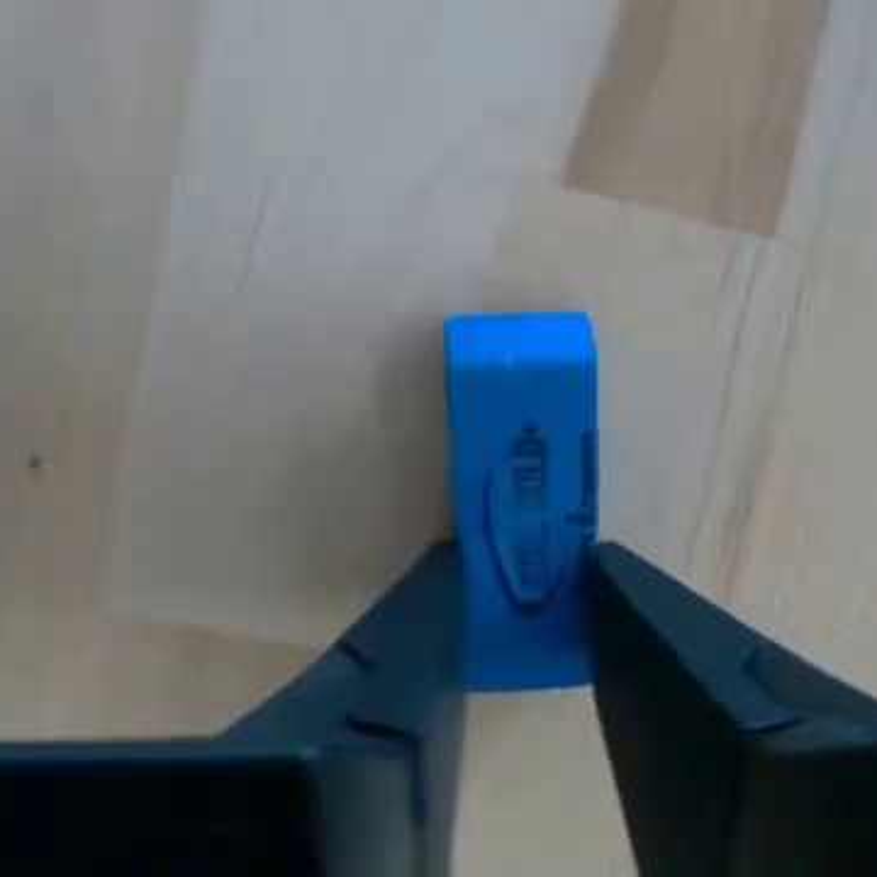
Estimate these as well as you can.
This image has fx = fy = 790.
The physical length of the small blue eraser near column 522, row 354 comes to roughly 4.6 centimetres.
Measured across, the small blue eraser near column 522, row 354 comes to 1.7 centimetres.
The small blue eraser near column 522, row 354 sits 9.3 centimetres from the camera.
